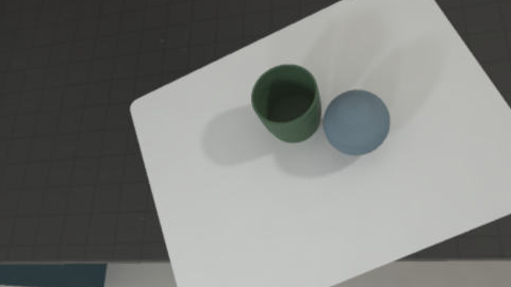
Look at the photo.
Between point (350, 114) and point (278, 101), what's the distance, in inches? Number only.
4.6
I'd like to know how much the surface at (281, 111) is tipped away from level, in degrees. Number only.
1
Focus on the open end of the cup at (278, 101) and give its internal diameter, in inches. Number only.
2.5
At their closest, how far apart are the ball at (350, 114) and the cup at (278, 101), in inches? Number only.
0.3
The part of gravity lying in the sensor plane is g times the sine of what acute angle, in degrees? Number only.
27
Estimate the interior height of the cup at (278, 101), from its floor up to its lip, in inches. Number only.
2.3
